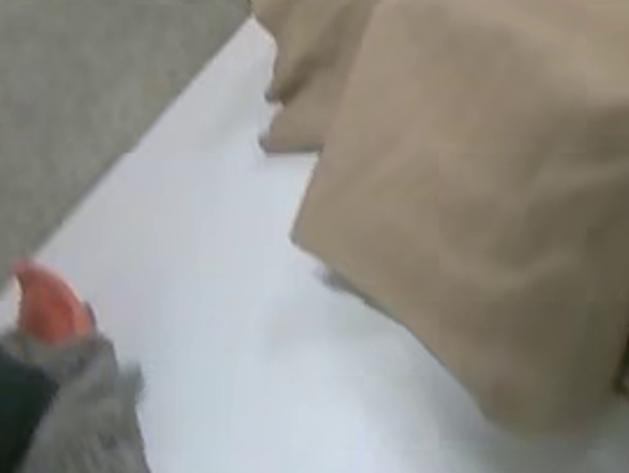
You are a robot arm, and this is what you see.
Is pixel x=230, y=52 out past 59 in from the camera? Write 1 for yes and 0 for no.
0
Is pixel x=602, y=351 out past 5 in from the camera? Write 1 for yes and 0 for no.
1
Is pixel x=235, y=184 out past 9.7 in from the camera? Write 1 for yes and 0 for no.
1
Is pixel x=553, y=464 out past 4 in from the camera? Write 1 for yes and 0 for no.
1
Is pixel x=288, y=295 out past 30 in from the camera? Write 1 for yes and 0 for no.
0
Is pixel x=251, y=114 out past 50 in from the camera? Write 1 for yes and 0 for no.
0
